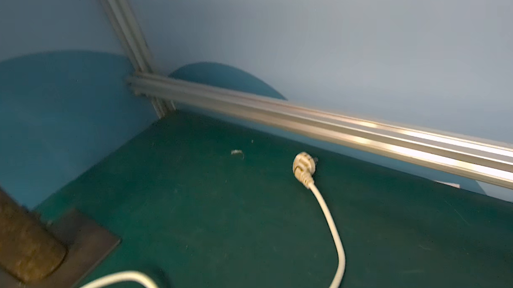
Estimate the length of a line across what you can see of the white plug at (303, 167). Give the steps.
Actual size ≈ 4.5 cm
Edge pixels: (301, 182), (306, 152)
Size in the image = √((306 − 301)² + (182 − 152)²) = 30 px
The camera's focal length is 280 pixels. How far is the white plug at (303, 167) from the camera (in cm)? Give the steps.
Depth = focal length × actual size / size in the image = 280 × 4.5 / 30 = 42.0 cm
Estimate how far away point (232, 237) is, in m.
0.376
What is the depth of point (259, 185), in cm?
44.0
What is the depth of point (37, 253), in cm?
36.1
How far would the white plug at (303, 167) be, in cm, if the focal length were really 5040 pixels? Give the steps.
Depth = focal length × actual size / size in the image = 5040 × 4.5 / 30 = 756.0 cm
